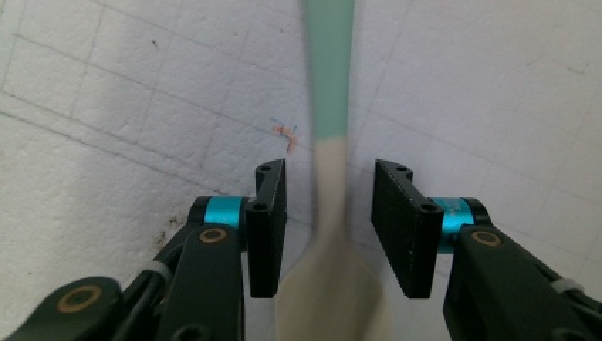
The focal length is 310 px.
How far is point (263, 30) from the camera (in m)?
0.10
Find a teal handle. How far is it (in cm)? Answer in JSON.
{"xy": [335, 90], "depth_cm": 10.5}
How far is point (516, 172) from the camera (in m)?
0.11
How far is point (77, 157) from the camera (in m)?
0.11
